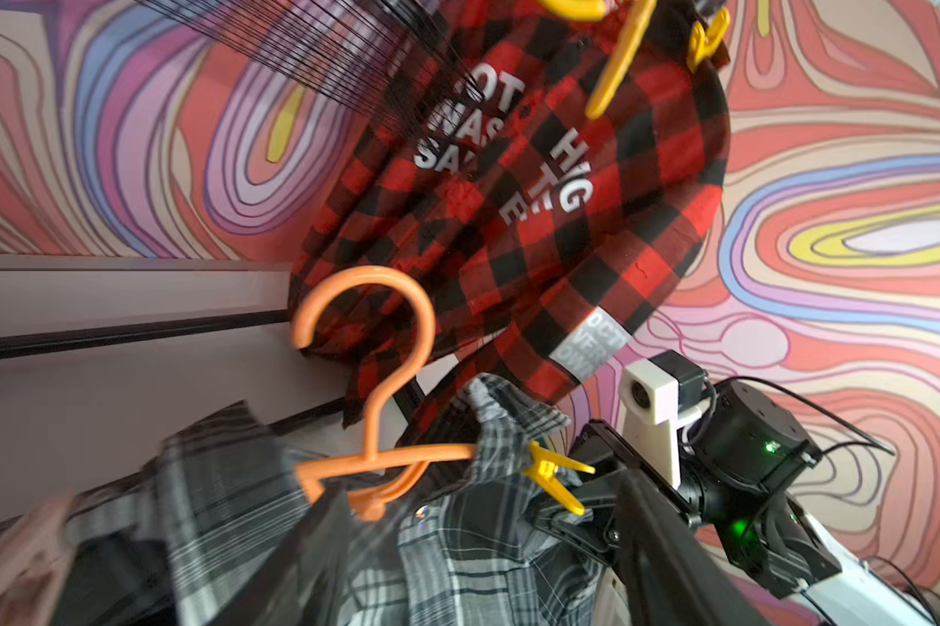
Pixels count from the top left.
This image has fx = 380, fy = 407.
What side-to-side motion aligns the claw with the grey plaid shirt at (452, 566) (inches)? Left: 0.4 inches
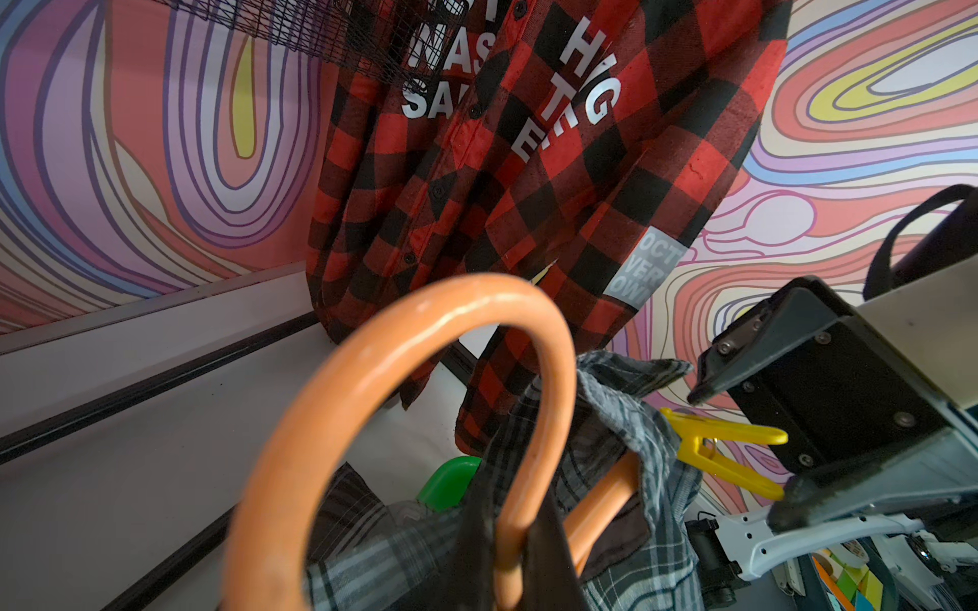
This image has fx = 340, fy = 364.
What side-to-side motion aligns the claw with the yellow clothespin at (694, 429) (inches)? Right: 3.6 inches
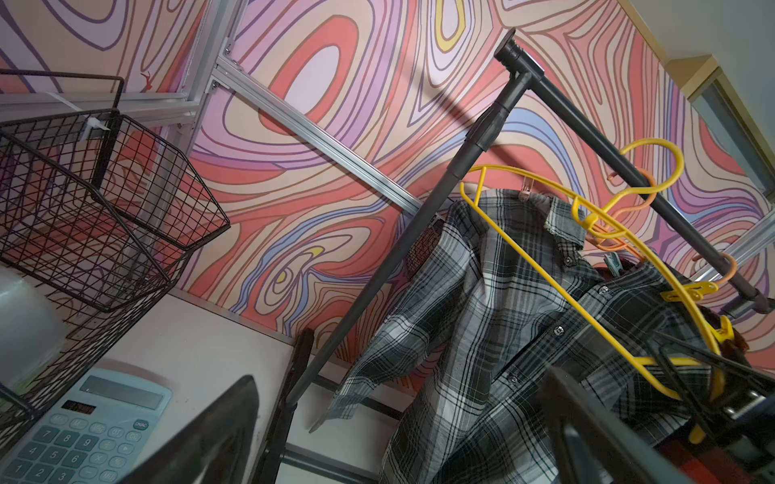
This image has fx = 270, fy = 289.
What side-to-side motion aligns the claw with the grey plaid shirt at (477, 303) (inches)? Right: 5.3 inches
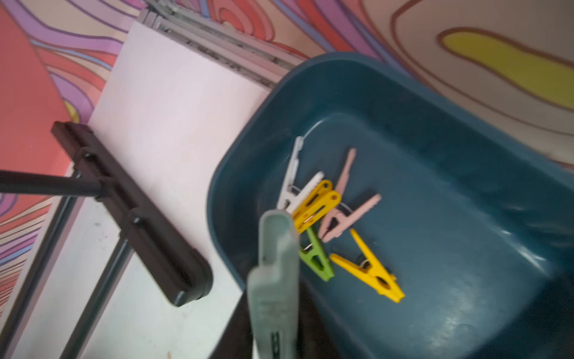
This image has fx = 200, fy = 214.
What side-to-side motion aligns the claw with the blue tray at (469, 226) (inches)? Right: 5.4 inches
